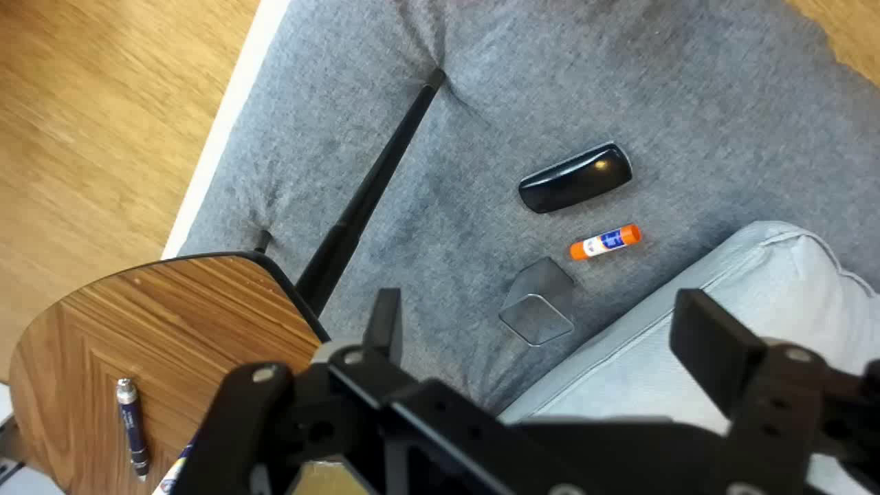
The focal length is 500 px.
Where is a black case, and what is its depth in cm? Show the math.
Location: (576, 178)
Opposite edges: (523, 202), (627, 159)
Apparent size = √((627 - 523)² + (202 - 159)²) = 113 px
Physical size ≈ 15.6 cm
Depth = focal length × physical size / apparent size = 500 × 15.6 / 113 = 69.0 cm
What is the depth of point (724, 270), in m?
0.627
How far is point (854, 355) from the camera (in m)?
0.604
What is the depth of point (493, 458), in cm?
7.7
